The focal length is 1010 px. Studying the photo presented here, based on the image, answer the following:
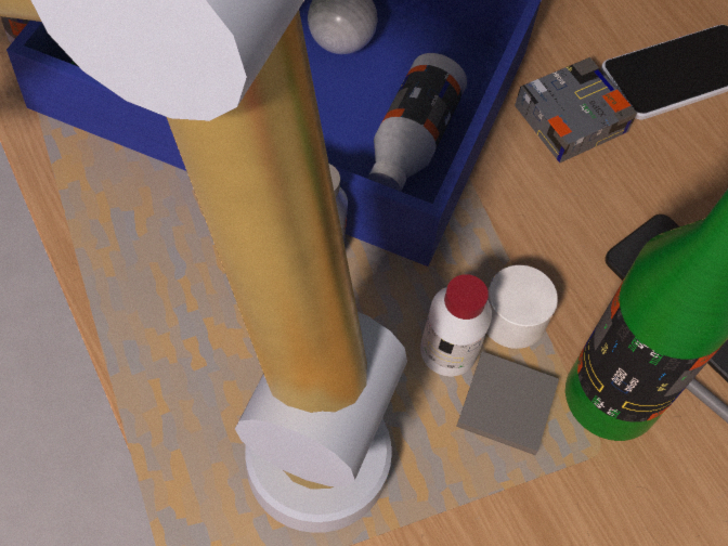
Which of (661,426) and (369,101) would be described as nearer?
(661,426)

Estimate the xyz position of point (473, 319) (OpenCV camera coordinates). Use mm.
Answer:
(79, 33, 728)

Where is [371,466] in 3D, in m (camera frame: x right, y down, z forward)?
(0.005, 0.137, 0.717)

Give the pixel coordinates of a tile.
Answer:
(508, 403)

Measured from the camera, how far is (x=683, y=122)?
93.8 cm

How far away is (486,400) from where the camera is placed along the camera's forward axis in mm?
775

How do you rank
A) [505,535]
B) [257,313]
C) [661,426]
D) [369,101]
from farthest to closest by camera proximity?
[369,101], [661,426], [505,535], [257,313]

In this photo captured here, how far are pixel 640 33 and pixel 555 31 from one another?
0.086 metres

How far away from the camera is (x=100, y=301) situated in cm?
80.6

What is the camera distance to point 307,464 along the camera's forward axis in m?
0.622

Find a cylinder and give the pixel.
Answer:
[520,306]

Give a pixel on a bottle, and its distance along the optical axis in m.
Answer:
(456, 326), 0.731 m

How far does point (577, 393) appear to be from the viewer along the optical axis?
76.3cm

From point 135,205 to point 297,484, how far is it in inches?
11.40

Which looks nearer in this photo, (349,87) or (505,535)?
(505,535)

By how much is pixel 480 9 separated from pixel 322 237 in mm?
532

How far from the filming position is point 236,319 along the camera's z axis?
806 millimetres

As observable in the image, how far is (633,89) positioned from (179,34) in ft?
2.298

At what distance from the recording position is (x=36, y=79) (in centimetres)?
84.9

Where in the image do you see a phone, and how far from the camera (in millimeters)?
(683,70), 959 millimeters

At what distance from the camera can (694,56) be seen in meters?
0.969
